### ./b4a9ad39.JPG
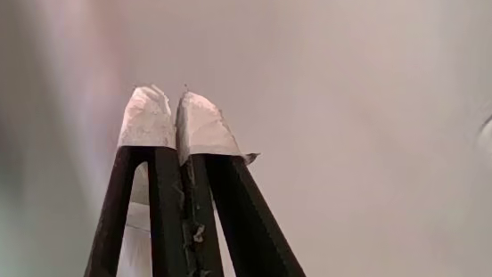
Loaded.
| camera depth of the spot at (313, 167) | 46 cm. |
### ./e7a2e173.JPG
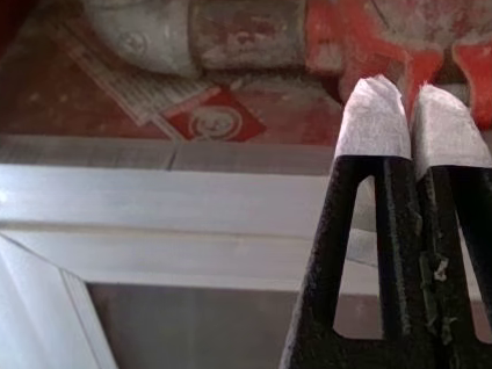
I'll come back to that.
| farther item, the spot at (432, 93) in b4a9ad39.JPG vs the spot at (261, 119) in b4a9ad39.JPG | The spot at (261, 119) in b4a9ad39.JPG. |
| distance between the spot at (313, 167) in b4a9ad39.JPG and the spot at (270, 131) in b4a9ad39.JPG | 4 cm. |
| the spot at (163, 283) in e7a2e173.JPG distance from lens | 37 cm. |
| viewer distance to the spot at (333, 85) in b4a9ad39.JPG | 43 cm. |
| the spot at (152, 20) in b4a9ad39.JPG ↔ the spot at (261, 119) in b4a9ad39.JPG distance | 12 cm. |
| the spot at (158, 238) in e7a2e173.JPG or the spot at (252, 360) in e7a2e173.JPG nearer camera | The spot at (158, 238) in e7a2e173.JPG. |
